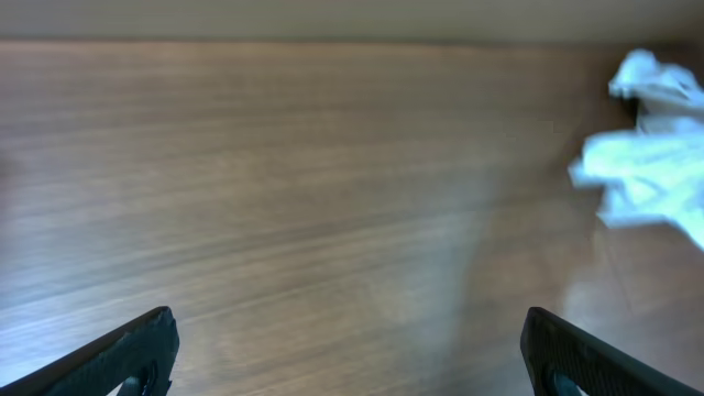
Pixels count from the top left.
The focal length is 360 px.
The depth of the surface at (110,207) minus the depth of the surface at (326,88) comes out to -4 in.
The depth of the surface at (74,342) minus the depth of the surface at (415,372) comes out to -2 in.
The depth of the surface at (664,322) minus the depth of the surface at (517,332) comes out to 2 in.
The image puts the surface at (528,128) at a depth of 18 in.
